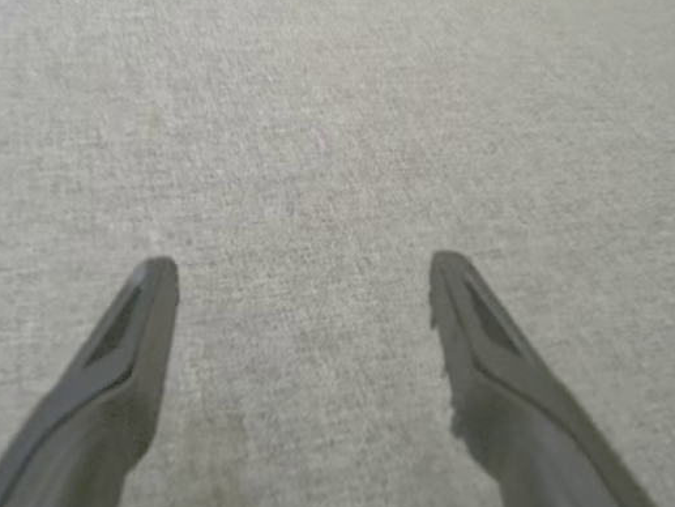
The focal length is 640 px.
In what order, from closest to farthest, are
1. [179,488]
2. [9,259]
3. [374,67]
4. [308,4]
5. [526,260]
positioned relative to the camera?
[179,488] → [9,259] → [526,260] → [374,67] → [308,4]

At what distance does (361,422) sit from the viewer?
0.380ft

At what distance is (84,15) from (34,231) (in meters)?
0.10

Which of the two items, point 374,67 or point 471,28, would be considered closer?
point 374,67

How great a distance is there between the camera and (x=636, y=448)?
4.87 inches

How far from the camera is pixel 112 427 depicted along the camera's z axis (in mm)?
77

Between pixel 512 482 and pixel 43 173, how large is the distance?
116 mm

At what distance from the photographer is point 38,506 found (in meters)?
0.06

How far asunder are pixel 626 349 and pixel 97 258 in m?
0.11

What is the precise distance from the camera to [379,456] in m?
0.11

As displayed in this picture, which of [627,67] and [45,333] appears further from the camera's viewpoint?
[627,67]

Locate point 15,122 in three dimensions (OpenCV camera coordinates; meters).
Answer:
(-0.079, -0.032, 0.149)

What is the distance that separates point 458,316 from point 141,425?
0.04 metres

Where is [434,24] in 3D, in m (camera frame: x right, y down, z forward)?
(0.034, -0.082, 0.225)

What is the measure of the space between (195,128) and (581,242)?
0.10m

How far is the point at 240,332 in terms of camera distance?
0.12 metres

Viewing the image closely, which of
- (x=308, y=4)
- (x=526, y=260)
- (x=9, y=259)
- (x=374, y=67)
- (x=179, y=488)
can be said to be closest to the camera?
(x=179, y=488)

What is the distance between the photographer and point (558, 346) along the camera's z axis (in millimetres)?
135

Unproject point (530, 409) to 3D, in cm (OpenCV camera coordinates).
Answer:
(2.2, 1.8, 7.4)

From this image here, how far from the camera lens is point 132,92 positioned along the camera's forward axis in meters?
0.17

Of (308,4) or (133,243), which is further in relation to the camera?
(308,4)

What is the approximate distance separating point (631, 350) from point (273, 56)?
0.409 ft

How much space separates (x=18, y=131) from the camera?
148mm
